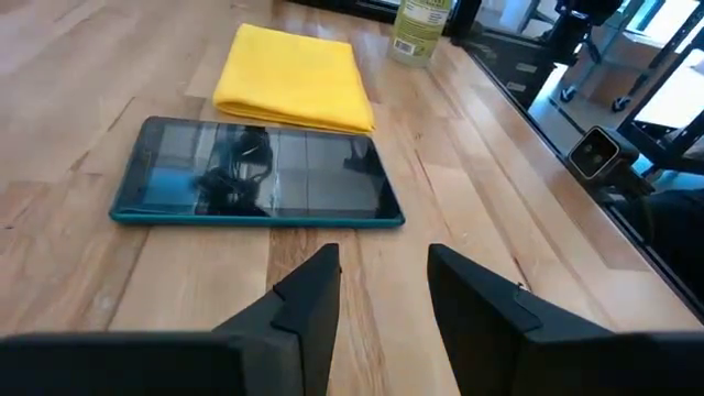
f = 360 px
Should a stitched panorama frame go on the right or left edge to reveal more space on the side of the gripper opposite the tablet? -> right
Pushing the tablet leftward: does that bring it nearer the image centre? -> no
